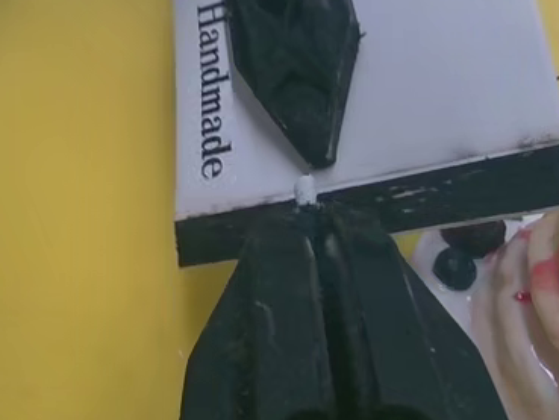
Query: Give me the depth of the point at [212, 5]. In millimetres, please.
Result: 140 millimetres
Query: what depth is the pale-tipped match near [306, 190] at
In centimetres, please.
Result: 11.3 centimetres
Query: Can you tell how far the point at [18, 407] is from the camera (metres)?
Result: 0.152 metres
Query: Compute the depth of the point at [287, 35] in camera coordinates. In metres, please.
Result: 0.121 metres
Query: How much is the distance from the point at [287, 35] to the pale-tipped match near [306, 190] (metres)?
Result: 0.033 metres
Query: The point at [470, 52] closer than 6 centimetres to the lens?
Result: no
